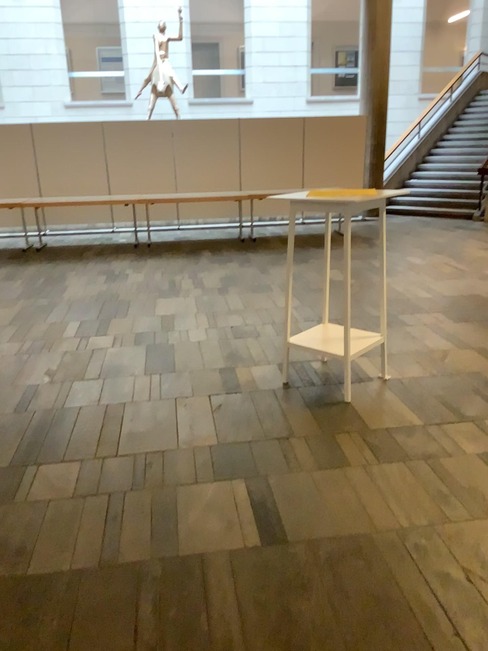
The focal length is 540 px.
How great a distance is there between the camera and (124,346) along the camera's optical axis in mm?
4223

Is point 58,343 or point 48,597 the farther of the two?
point 58,343

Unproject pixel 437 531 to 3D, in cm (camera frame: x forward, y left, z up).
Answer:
(213, -76, -82)

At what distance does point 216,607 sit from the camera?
1.80m

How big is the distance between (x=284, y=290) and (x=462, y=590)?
1933 mm

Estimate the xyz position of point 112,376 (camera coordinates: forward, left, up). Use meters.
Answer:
(3.67, 0.91, -0.36)

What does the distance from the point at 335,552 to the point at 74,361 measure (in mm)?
2564

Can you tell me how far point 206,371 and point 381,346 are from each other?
1327mm

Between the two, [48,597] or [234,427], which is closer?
[48,597]

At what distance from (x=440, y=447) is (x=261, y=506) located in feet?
3.29

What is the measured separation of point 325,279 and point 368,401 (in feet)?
3.08

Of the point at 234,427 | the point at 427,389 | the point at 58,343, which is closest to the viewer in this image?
the point at 234,427

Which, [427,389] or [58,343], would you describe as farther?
[58,343]

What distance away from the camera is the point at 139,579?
193 cm

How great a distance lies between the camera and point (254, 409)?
3.15 metres

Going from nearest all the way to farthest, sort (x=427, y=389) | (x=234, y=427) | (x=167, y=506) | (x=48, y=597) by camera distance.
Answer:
(x=48, y=597), (x=167, y=506), (x=234, y=427), (x=427, y=389)

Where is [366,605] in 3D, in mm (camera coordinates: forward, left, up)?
(1794, -402, -936)

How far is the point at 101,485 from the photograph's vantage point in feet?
8.11

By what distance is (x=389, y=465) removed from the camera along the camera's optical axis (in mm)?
2572

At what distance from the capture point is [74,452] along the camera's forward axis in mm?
2748

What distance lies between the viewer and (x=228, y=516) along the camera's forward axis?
2.25 meters

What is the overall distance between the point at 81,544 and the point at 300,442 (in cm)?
118

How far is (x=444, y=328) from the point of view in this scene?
438 centimetres
